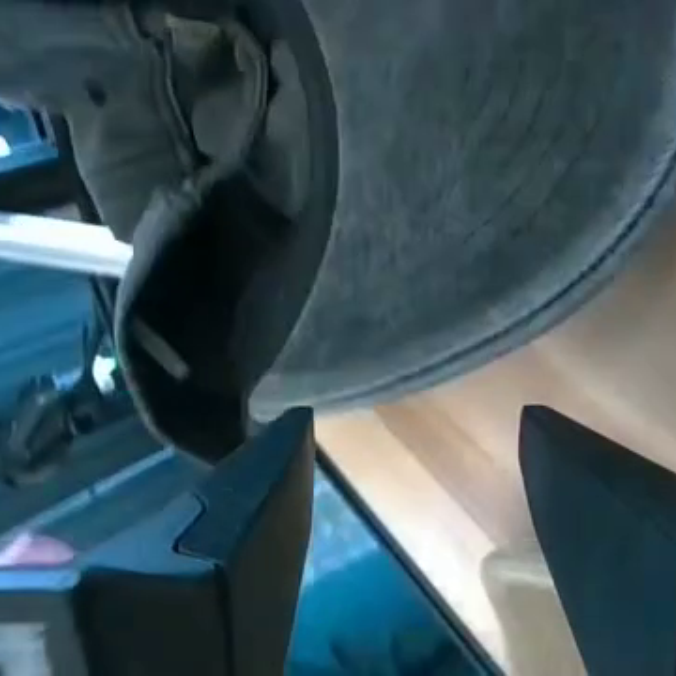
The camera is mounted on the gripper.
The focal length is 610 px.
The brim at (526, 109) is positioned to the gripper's right.
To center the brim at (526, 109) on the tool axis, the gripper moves 1.4 cm right and 5.6 cm up.
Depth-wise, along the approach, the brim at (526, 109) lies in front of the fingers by 0.7 cm.
